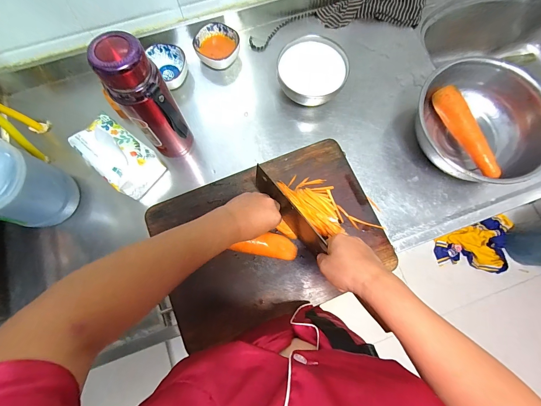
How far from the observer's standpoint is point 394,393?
0.735ft

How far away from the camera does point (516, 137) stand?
1.794ft

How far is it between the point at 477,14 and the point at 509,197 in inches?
21.41

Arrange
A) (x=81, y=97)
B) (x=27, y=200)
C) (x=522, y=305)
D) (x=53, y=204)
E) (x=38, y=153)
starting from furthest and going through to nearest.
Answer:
(x=522, y=305)
(x=81, y=97)
(x=38, y=153)
(x=53, y=204)
(x=27, y=200)

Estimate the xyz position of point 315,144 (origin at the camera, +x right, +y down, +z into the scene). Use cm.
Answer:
(9.1, -11.7, 54.6)

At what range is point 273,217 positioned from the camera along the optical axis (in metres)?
0.411

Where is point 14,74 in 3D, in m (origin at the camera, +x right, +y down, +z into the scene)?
(-0.546, -0.274, 0.580)

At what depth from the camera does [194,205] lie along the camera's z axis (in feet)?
1.680

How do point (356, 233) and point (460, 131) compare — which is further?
point (460, 131)

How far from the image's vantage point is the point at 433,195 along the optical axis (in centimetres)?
55.7

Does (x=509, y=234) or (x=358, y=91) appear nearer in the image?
(x=358, y=91)

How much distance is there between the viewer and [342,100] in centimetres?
60.3

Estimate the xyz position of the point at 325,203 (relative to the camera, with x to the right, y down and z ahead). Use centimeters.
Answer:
(10.2, 0.0, 50.3)

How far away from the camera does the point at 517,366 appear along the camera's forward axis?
1.362 m

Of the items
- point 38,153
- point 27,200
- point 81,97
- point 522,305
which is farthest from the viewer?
point 522,305

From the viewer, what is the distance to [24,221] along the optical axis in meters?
0.464

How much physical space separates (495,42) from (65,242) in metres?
1.378

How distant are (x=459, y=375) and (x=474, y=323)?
152.9 cm

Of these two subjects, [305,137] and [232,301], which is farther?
[305,137]

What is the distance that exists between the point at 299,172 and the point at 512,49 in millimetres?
921

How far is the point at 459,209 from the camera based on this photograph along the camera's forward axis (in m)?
0.551

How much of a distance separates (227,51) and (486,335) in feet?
5.802

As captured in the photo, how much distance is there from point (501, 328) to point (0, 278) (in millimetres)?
1975
